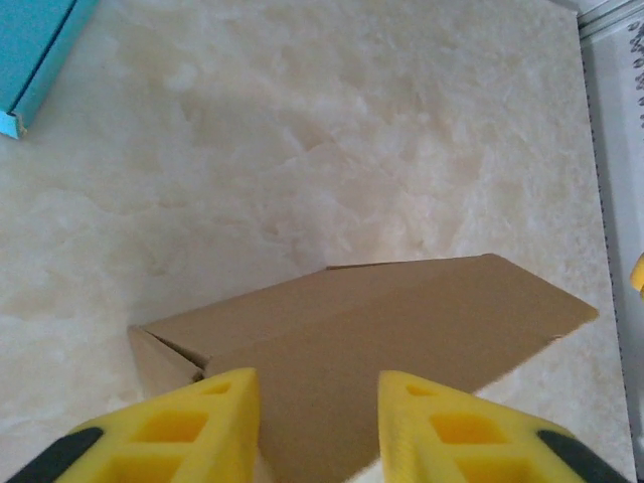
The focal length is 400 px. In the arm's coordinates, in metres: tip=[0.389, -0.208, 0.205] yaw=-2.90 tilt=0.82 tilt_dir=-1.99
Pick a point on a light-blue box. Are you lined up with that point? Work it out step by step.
Light-blue box: at (38, 29)
Going straight down, the gripper lands at: (215, 357)
Gap right in the image ≈ -0.076 m
Gap up in the image ≈ 0.164 m
Image right, in the arm's axes = (cos(yaw), sin(yaw)) = (cos(-2.90), sin(-2.90)) = (-0.971, -0.239)
Image up, in the arm's axes = (-sin(yaw), cos(yaw)) = (0.239, -0.971)
Move = gap right · image right + gap up · image up = -0.076 · (-0.971, -0.239) + 0.164 · (0.239, -0.971) = (0.113, -0.141) m
Target = tip + move = (0.389, -0.208) + (0.113, -0.141) = (0.502, -0.349) m
Length of the move = √(0.113² + (-0.141)²) = 0.181 m
Lined up (within 0.02 m)? 0.181 ≥ 0.02, so no
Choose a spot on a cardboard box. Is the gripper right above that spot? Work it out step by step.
Cardboard box: at (455, 322)
Going straight down, the gripper lands at: (215, 357)
Gap right in the image ≈ 0.087 m
Gap up in the image ≈ 0.013 m
Image right, in the arm's axes = (cos(yaw), sin(yaw)) = (cos(-2.90), sin(-2.90)) = (-0.971, -0.239)
Image up, in the arm's axes = (-sin(yaw), cos(yaw)) = (0.239, -0.971)
Move = gap right · image right + gap up · image up = 0.087 · (-0.971, -0.239) + 0.013 · (0.239, -0.971) = (-0.081, -0.033) m
Target = tip + move = (0.389, -0.208) + (-0.081, -0.033) = (0.308, -0.241) m
Length of the move = √((-0.081)² + (-0.033)²) = 0.087 m
Lined up (within 0.02 m)? 0.087 ≥ 0.02, so no
